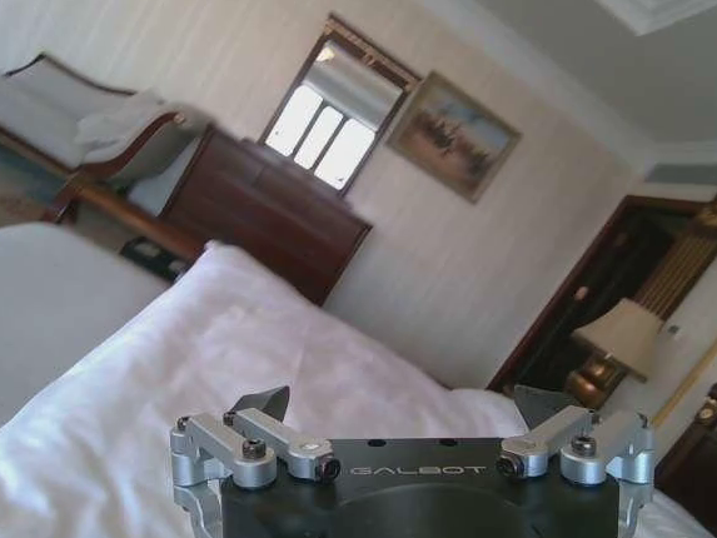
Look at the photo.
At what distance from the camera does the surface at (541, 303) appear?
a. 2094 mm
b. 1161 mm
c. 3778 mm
c

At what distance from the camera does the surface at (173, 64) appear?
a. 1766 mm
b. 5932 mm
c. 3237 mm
c

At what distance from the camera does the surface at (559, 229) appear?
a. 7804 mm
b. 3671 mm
b

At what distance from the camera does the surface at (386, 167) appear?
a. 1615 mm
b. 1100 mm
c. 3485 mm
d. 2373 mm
c

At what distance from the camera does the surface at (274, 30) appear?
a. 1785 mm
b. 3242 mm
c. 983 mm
b

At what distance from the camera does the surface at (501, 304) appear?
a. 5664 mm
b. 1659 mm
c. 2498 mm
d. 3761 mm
d

